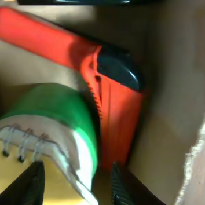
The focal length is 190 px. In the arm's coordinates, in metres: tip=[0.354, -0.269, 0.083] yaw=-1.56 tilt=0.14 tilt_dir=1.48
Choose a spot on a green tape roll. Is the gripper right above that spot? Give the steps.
Green tape roll: pixel (63, 107)
Spot straight below the gripper: (80, 135)
Offset right in the image ≈ -0.015 m
Offset up in the image ≈ 0.010 m
Image right, in the arm's axes = (cos(yaw), sin(yaw)) = (cos(-1.56), sin(-1.56)) = (0.011, -1.000)
Image up, in the arm's axes = (-sin(yaw), cos(yaw)) = (1.000, 0.011)
Move = offset right × image right + offset up × image up = -0.015 × (0.011, -1.000) + 0.010 × (1.000, 0.011) = (0.010, 0.015) m
Target = tip + move = (0.354, -0.269) + (0.010, 0.015) = (0.364, -0.254) m
Distance to move = √(0.010² + 0.015²) = 0.018 m
Lined up (within 0.02 m)? 0.018 < 0.02, so yes
